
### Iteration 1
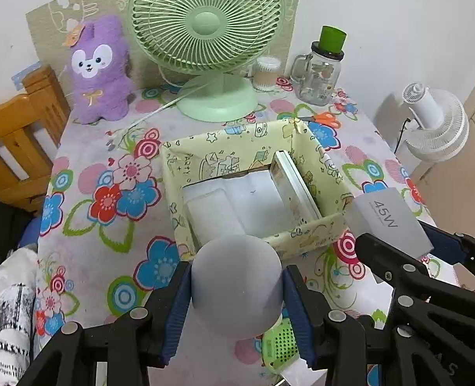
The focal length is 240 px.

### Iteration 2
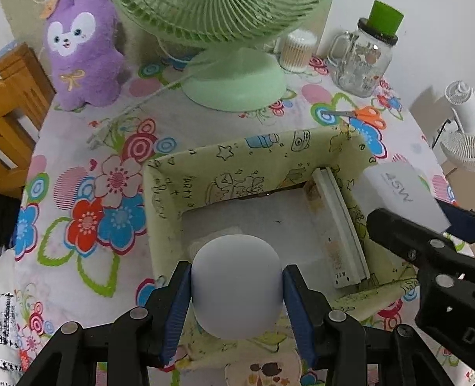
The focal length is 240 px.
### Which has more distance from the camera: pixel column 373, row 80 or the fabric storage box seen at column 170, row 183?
pixel column 373, row 80

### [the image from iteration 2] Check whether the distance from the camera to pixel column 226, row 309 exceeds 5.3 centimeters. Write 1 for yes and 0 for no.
1

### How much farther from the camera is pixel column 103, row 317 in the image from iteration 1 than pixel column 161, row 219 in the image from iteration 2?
7.8 centimeters

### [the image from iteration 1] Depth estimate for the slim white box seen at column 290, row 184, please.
about 31.6 centimeters

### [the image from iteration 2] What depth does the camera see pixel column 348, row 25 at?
about 37.2 centimeters

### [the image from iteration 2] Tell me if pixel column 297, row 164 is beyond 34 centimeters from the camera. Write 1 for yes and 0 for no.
0

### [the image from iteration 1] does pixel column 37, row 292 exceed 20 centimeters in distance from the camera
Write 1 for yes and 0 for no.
1

